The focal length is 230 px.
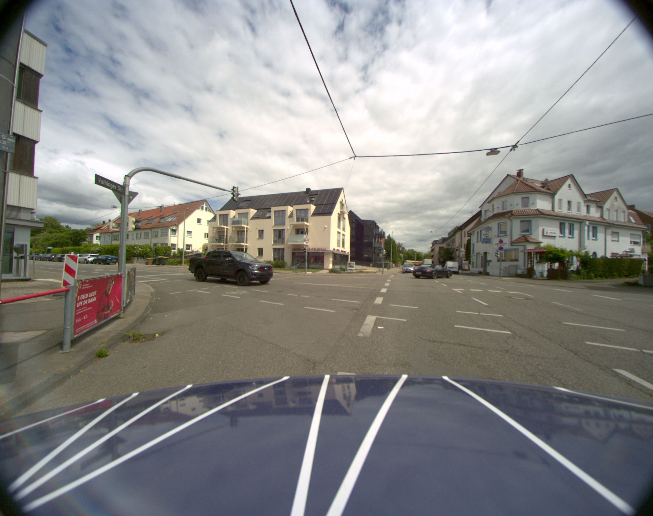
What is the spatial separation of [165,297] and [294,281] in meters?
8.17

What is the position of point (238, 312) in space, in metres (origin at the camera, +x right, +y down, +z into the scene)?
(-2.65, 1.55, 6.83)

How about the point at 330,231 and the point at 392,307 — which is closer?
the point at 392,307

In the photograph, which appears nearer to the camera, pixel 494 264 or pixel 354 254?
pixel 494 264

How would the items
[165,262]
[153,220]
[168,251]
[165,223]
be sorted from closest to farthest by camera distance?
[165,262], [168,251], [165,223], [153,220]

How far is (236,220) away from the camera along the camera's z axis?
34.4m

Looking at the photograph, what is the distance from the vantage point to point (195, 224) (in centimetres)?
4801

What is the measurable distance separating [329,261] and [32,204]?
24.8 m

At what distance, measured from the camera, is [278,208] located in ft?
111

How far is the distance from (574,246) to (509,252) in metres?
8.44

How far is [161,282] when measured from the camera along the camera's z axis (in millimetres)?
13095

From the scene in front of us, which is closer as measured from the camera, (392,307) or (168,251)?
(392,307)

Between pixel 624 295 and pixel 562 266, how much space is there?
1271 cm

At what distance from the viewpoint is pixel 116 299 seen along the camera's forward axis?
5077 millimetres

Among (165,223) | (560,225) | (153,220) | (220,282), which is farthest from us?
(153,220)

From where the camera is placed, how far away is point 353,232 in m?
48.0

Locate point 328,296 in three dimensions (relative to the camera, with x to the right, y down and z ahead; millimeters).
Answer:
(20, 1518, 9627)

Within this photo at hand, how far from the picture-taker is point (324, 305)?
7.84 metres

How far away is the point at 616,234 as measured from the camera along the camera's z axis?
31.6 meters

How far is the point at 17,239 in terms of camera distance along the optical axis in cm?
960

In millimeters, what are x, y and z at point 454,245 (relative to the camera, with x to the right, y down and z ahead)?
(36291, -4270, 65720)

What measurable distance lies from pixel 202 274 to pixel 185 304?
5.50 meters

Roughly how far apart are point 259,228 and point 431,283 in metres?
26.6
